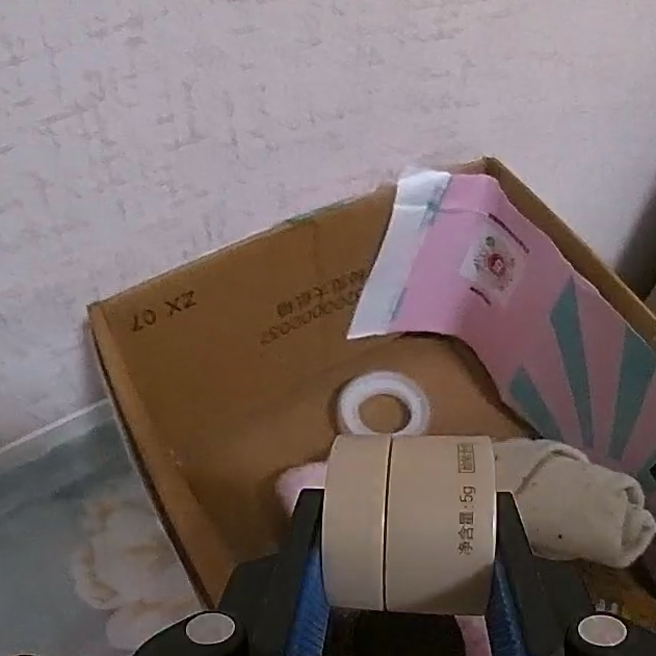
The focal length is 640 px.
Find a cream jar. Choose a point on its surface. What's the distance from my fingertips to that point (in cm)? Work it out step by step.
Where the fingertips would meet: pixel (401, 559), depth ≈ 13.1 cm
Cream jar: pixel (411, 524), depth ≈ 10.6 cm
Ahead = object depth − fingertip depth = 10.6 − 13.1 = -2.5 cm
Right of the fingertips ≈ 0.2 cm
Down from the fingertips ≈ -1.3 cm
Total distance = √(ahead² + right² + down²) = √((-2.5)² + 0.2² + (-1.3)²) = 2.8 cm
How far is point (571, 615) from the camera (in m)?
0.085
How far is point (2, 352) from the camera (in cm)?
20.8
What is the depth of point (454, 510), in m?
0.107
